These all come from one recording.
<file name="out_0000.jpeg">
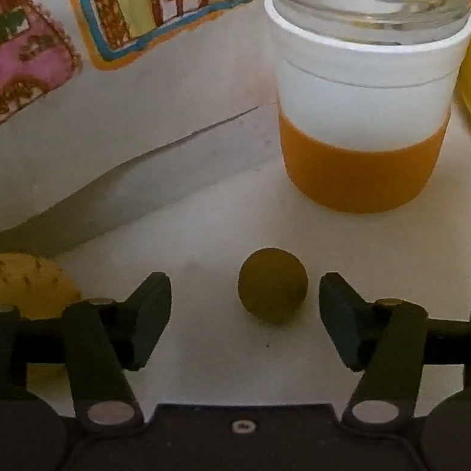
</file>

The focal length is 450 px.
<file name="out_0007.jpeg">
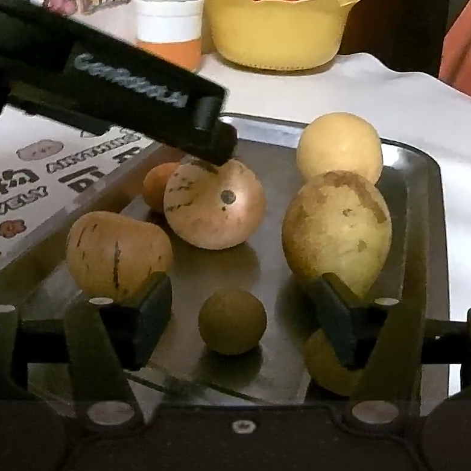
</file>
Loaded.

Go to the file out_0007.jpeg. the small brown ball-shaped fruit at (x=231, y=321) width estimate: 3 centimetres
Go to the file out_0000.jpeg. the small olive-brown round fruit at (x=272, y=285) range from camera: 16 centimetres
